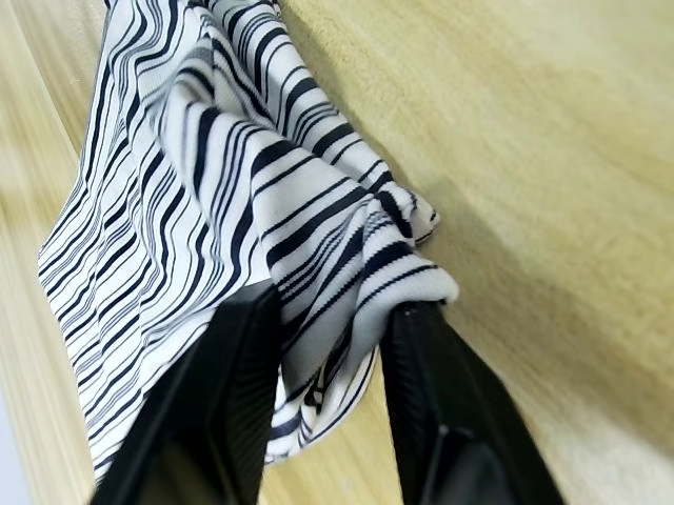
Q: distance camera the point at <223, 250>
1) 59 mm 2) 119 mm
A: 2
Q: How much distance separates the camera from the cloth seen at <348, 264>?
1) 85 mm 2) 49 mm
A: 1
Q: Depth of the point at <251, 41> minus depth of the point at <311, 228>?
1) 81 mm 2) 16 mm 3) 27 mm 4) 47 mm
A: 3
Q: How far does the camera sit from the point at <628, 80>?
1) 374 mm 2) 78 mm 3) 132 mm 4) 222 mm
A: 2
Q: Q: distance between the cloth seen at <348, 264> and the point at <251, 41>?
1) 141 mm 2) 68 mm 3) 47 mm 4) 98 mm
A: 4
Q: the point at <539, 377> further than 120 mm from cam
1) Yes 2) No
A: 2
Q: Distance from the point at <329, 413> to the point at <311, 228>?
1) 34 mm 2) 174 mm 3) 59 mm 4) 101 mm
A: 3
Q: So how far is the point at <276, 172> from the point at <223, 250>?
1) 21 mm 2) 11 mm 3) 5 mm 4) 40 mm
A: 4
